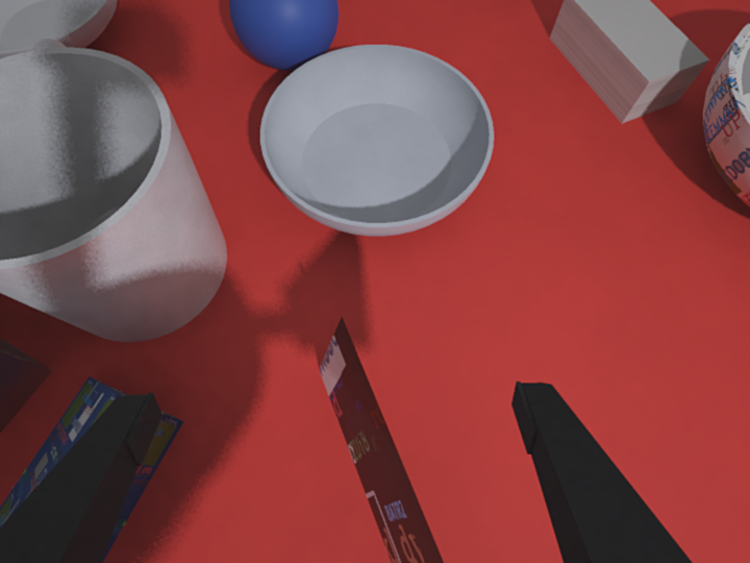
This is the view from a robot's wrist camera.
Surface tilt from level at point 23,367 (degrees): 90
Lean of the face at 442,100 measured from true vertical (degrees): 38
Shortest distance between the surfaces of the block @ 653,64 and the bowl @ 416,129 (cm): 9.1
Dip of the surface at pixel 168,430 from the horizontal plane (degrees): 90
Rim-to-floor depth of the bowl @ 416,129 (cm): 2.6
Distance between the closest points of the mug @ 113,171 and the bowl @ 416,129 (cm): 3.2
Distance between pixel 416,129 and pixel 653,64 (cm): 13.7
